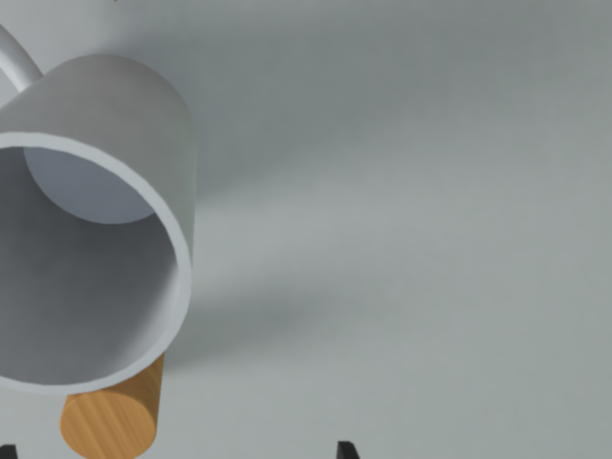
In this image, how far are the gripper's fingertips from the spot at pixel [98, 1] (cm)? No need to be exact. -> 15 cm.
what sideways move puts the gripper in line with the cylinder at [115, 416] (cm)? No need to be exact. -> It comes to 3 cm to the left.
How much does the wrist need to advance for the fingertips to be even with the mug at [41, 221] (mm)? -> 87 mm in the pointing direction.
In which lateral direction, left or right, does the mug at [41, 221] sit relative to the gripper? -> Going by the photo, left.
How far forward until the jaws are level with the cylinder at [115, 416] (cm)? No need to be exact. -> 6 cm ahead.
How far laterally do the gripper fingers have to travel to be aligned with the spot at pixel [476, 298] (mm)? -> Should be 129 mm to the right.
